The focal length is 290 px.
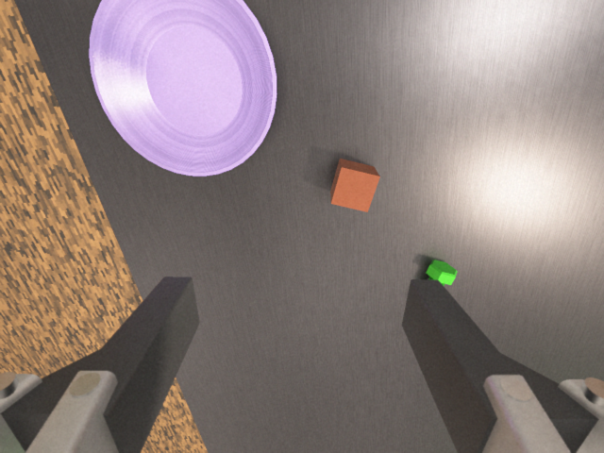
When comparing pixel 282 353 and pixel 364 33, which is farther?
pixel 282 353

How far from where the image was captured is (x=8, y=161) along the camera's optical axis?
1286mm

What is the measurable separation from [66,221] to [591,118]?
1.791m

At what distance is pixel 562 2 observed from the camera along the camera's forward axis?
207 mm

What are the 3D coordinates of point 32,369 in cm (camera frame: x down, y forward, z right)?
(93.5, 191.0, -176.3)

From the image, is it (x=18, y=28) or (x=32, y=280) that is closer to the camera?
(x=18, y=28)

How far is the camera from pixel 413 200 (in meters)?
0.278

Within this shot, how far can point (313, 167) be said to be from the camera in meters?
0.271

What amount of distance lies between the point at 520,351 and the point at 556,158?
0.235m

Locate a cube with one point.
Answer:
[354, 185]

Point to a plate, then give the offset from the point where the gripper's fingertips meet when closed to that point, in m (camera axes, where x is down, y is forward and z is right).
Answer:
(184, 80), offset (-0.145, 0.153, -0.098)

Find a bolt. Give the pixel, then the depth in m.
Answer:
[442, 272], 0.283 m

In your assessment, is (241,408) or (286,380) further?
(241,408)

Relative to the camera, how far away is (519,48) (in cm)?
22.1

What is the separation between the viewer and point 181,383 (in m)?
0.421

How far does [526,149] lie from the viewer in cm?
25.1

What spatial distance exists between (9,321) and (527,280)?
2476 millimetres

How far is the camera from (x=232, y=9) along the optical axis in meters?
0.206

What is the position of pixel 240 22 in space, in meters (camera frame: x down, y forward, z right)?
(-0.147, 0.210, -0.045)

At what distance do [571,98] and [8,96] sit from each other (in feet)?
5.648
